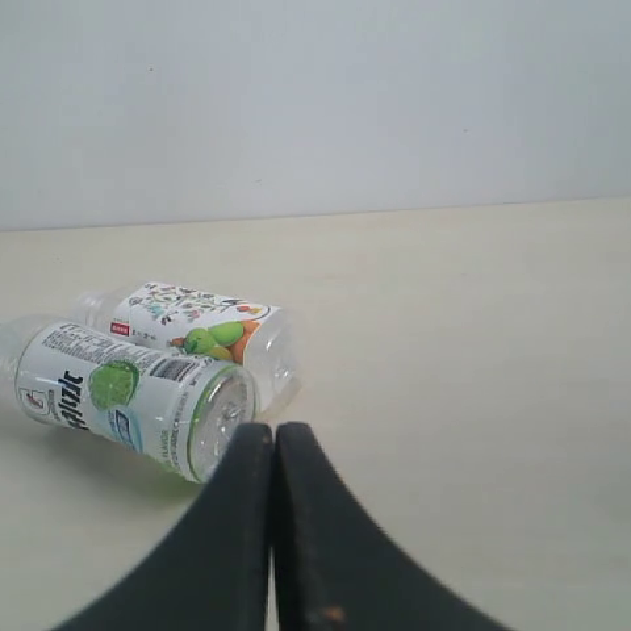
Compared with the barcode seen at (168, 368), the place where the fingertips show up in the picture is lower.
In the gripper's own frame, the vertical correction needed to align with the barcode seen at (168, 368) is 85 mm down.
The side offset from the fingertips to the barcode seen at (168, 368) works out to 53 mm left.
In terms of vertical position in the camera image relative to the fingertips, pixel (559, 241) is further up.
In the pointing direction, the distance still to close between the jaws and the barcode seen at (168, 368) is 206 mm.
